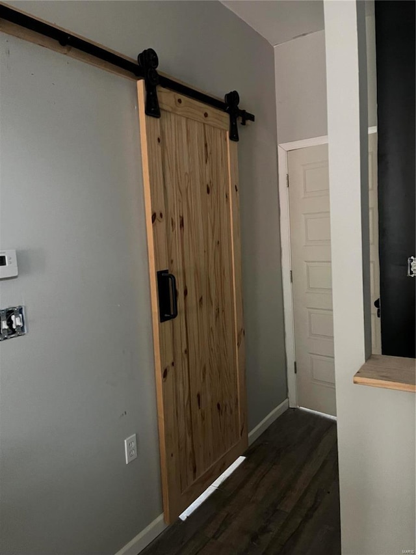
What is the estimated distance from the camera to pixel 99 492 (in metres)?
1.78

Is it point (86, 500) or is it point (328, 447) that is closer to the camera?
point (86, 500)

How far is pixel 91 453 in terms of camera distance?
5.71 feet

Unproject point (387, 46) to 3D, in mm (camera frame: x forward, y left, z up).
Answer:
(2082, -915, 1174)

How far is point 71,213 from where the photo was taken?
165cm

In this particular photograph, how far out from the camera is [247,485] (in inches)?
95.7

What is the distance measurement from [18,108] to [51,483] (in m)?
1.40

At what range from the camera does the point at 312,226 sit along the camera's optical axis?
3.22 metres

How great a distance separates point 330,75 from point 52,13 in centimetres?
108

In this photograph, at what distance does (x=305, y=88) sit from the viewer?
312cm

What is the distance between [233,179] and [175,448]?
5.30ft

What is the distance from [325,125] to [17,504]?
9.74 ft

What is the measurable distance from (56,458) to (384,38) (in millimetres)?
2476

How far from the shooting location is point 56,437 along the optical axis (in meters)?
1.60

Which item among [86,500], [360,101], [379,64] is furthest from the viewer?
[379,64]

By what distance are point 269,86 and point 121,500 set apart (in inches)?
116

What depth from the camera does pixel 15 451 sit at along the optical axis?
1.45m

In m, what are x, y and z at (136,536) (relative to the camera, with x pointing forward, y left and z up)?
(1.95, 0.34, -1.24)

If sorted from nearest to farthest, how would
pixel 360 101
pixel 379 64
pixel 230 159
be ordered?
pixel 360 101
pixel 379 64
pixel 230 159

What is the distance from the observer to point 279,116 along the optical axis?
3268mm

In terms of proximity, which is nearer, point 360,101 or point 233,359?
point 360,101

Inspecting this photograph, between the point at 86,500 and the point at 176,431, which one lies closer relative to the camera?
the point at 86,500

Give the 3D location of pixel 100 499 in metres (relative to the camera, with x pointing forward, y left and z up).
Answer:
(1.78, 0.47, -0.96)
